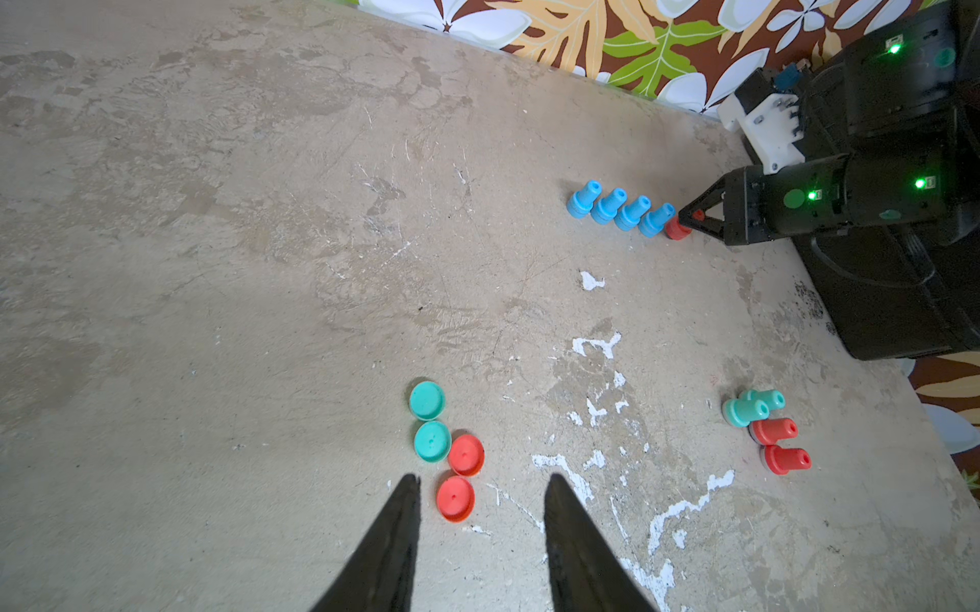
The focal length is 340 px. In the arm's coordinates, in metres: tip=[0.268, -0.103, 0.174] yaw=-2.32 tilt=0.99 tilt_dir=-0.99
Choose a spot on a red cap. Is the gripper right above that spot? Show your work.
Red cap: pixel (467, 449)
Where the gripper would land: (401, 493)
Error right in the image ≈ 0.045 m
Error up in the image ≈ 0.027 m
Image right, in the arm's axes = (cos(yaw), sin(yaw)) = (cos(-2.32), sin(-2.32)) = (-0.681, -0.732)
Image up, in the arm's axes = (-sin(yaw), cos(yaw)) = (0.732, -0.681)
Move = error right × image right + error up × image up = 0.045 × (-0.681, -0.732) + 0.027 × (0.732, -0.681) = (-0.011, -0.051) m
New position = tip + move = (0.268, -0.103) + (-0.011, -0.051) = (0.257, -0.154) m
Length of the move = √((-0.011)² + (-0.051)²) = 0.052 m
Lined up (within 0.02 m)? 0.052 ≥ 0.02, so no
